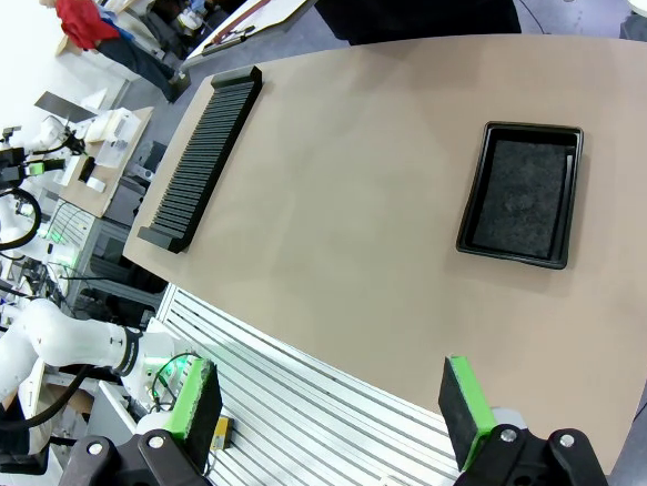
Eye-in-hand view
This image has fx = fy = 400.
Q1. Tell which is farther away: the surface at (583,6) or the surface at (636,256). Reply in plain English.
A1. For the surface at (583,6) versus the surface at (636,256), the deeper object is the surface at (583,6).

Q2. How far does the camera sit from the surface at (282,326) (millimetres)? Reply in plain English.
A2. The estimated depth of the surface at (282,326) from the camera is 630mm.

Q3. please estimate depth for the surface at (10,290)
Answer in millimetres. Reply in plain English.
A3. In camera coordinates, the surface at (10,290) has a depth of 1893mm.

Q4. I need the depth offset of the surface at (78,26) relative to the surface at (433,173), please. Answer in millimetres. Reply in plain English.
A4. The surface at (78,26) is farther from the camera than the surface at (433,173) by 1921mm.

Q5. What distance is there between the surface at (332,257) and the surface at (433,173) (millimetres)? Reply in plain English.
A5. The 3D distance between the surface at (332,257) and the surface at (433,173) comes to 201mm.

Q6. Is the surface at (332,257) less than 900mm away from where the picture was taken?
A6. yes

Q7. In the actual world, the surface at (636,256) is how far from the surface at (78,26) (millimetres)? Reply in plain English.
A7. The surface at (78,26) lies at a distance from the surface at (636,256) of about 3663mm.

